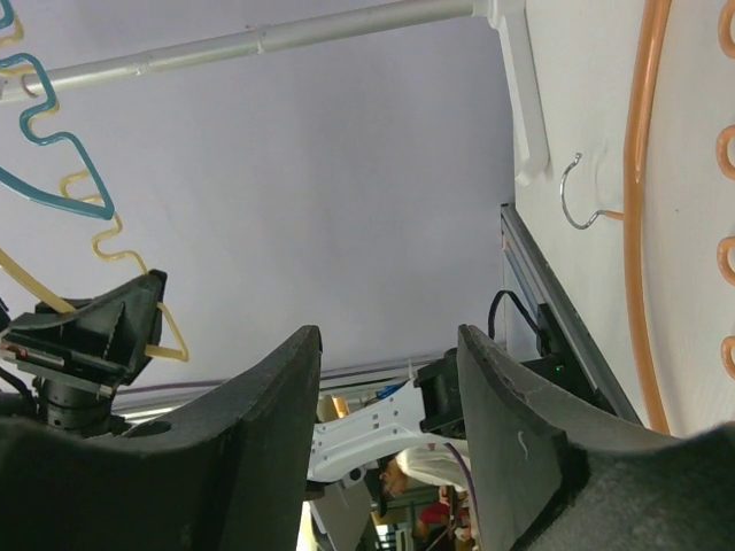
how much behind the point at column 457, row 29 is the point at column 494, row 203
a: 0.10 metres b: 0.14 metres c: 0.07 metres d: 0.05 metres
b: 0.14 metres
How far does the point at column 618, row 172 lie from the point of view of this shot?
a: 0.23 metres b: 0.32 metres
b: 0.32 metres
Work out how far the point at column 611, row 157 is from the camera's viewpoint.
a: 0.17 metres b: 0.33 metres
b: 0.33 metres
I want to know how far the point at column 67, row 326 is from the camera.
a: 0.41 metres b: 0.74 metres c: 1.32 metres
a: 0.41 metres
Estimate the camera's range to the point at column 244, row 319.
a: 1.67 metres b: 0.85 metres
b: 0.85 metres
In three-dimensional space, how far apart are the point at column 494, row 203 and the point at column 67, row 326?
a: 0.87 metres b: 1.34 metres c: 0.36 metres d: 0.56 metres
d: 0.56 metres
